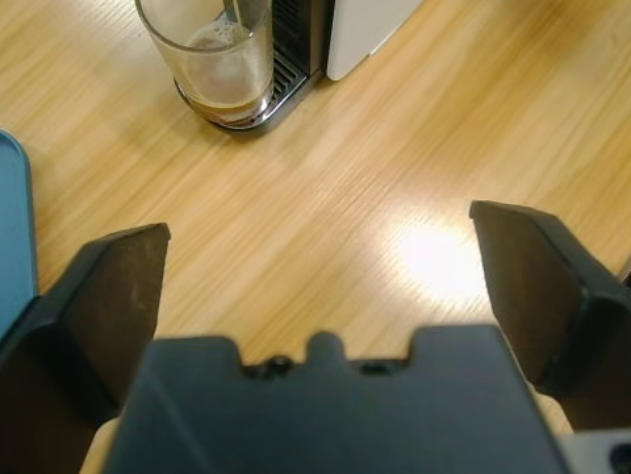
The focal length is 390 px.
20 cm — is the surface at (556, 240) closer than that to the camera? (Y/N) Y
